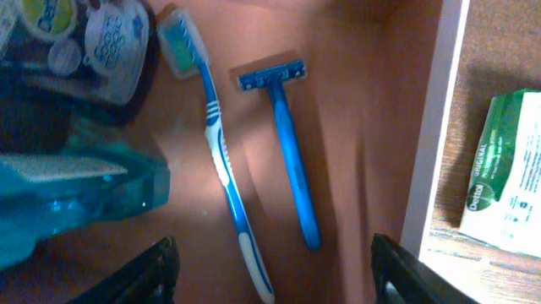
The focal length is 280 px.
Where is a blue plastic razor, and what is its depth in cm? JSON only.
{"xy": [289, 165], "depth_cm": 17.4}
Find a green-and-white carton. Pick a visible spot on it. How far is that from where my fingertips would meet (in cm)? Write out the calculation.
Where the fingertips would meet: at (267, 251), depth ≈ 9.5 cm
Green-and-white carton: at (507, 181), depth ≈ 14.9 cm
Forward = object depth - fingertip depth = 14.9 - 9.5 = 5.4 cm
Right of the fingertips ≈ 13.2 cm
Down from the fingertips ≈ -1.8 cm
Distance = √(forward² + right² + down²) = √(5.4² + 13.2² + (-1.8)²) = 14.4 cm
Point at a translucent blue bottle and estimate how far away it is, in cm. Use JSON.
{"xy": [77, 199], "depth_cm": 10.2}
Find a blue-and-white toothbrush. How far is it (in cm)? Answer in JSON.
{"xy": [221, 165], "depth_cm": 17.4}
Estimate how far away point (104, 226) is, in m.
0.184
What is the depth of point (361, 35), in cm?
17.5
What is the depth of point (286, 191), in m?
0.178
